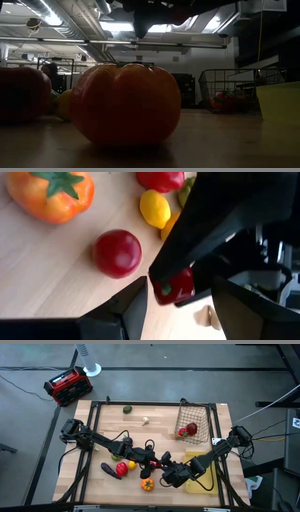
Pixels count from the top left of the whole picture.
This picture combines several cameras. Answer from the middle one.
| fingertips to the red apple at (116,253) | 13 centimeters. |
